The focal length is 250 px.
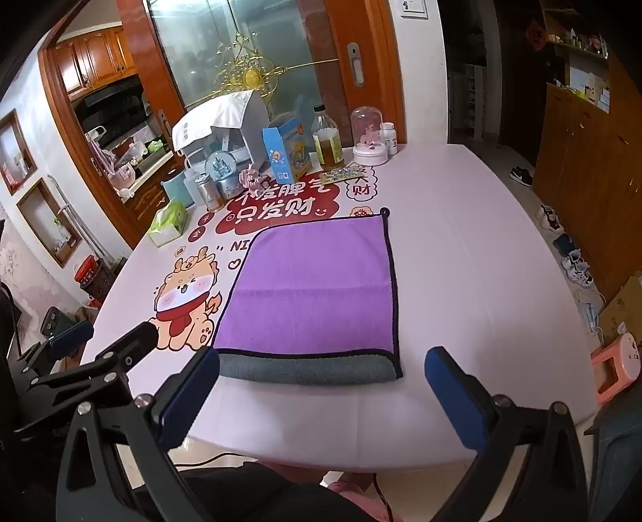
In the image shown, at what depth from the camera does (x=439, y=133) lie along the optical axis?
2.279ft

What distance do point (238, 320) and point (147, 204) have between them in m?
1.618

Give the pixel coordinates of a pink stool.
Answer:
[618,366]

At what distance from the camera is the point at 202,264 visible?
0.520 meters

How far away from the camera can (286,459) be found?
244mm

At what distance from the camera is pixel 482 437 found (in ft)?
0.185

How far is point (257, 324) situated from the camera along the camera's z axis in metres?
0.379

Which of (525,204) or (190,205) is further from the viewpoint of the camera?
(525,204)

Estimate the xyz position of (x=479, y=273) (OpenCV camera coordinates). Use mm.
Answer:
(270, -5, 357)

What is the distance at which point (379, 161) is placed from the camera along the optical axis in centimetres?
64.3

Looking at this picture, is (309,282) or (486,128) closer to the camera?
(309,282)

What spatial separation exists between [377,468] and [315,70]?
3.280 ft

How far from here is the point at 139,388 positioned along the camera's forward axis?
0.335m

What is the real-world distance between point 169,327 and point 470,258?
23.17 inches

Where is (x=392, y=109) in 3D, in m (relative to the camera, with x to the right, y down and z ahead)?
(0.235, -0.554, 0.657)

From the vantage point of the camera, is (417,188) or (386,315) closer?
(386,315)

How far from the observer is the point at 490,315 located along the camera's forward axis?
306mm

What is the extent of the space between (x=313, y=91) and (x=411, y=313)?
78.6 cm
